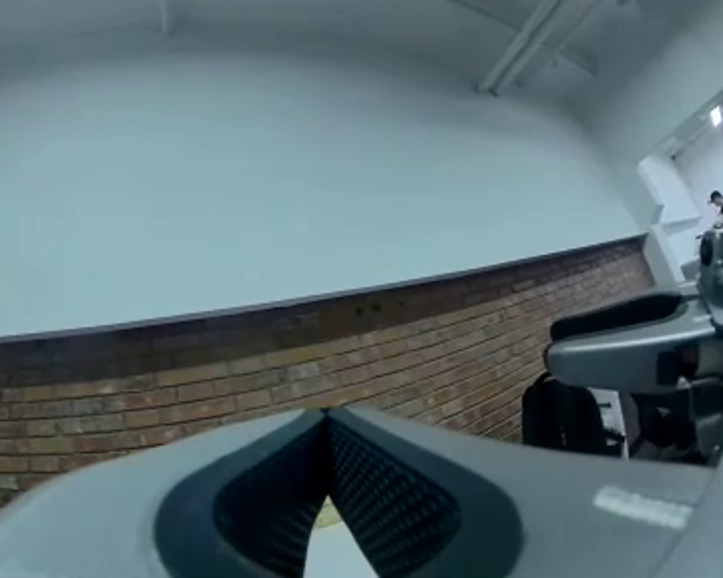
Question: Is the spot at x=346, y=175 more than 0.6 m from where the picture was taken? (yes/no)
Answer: Yes.

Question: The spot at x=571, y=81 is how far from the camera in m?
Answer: 2.53 m.

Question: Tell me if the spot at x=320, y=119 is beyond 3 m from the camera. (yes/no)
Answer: No.

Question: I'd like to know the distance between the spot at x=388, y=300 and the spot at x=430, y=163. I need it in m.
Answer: 0.74 m.

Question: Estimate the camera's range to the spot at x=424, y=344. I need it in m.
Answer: 1.24 m.

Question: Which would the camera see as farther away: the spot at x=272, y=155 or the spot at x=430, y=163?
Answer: The spot at x=430, y=163.

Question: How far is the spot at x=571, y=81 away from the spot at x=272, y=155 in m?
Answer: 3.40 m.

